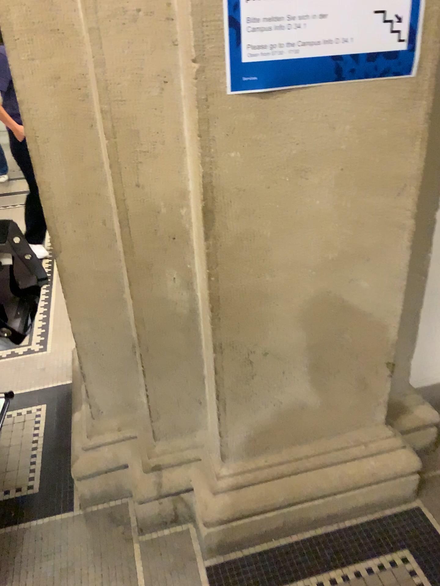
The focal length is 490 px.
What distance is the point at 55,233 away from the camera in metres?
1.31

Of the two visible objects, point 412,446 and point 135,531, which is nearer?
point 135,531

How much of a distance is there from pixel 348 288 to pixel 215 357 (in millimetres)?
390

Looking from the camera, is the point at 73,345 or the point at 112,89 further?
the point at 73,345

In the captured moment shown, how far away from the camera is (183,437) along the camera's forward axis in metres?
1.54

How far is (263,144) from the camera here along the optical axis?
1.04 meters

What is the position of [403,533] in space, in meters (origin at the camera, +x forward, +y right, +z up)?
(1.52, 0.57, -0.76)

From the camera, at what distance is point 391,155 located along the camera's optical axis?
1.13 m

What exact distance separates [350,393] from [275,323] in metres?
0.39

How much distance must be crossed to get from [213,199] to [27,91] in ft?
1.70

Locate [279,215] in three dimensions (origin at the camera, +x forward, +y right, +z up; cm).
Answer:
(113, 14, 18)

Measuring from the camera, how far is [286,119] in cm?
102

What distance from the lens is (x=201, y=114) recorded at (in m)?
0.99

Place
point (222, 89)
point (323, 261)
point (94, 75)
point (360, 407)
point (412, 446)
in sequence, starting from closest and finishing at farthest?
1. point (222, 89)
2. point (94, 75)
3. point (323, 261)
4. point (360, 407)
5. point (412, 446)

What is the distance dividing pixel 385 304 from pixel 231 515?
759mm

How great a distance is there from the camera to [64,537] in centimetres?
157

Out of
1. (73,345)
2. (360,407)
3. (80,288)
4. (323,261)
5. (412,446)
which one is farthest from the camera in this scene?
(73,345)

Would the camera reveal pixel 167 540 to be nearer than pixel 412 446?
Yes

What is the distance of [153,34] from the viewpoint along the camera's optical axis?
1.01 m

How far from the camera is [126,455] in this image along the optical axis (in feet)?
5.33

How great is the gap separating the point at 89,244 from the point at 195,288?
0.32 metres

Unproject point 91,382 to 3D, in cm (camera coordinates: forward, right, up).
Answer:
(155, -41, -29)

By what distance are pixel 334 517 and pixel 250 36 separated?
1400 mm
